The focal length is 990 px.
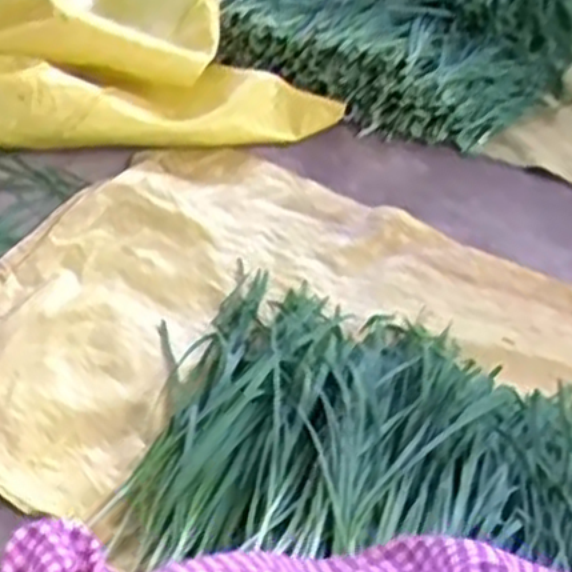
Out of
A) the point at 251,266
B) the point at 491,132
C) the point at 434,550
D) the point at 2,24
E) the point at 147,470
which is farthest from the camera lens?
the point at 491,132

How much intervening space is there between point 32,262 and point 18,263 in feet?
0.053

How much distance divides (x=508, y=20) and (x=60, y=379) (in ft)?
2.665

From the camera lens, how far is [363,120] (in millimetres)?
1319

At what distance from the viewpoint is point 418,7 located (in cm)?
134.2

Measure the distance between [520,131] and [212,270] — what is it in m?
0.522

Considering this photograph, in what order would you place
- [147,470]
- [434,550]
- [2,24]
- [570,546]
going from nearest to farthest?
[434,550] < [570,546] < [147,470] < [2,24]

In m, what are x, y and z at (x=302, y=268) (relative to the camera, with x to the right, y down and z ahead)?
(0.018, -0.019, 1.135)

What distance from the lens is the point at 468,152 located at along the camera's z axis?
4.455ft

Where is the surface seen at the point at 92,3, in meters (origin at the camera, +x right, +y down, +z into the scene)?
(-0.265, -0.387, 1.356)

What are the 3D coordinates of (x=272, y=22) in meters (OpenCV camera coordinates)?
(-0.019, -0.352, 1.337)

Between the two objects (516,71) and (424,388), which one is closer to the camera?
(424,388)

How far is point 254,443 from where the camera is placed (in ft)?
2.853

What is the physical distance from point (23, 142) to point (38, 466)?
18.02 inches

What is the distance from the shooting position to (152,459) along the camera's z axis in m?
0.891

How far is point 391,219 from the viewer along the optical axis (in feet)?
3.880

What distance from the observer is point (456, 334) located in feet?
3.529

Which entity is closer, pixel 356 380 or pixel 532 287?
pixel 356 380

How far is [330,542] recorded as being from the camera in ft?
2.542

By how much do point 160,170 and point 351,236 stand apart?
0.250m

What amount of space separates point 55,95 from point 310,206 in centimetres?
32.8

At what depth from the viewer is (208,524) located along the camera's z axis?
810 mm

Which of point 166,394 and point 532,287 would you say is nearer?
point 166,394
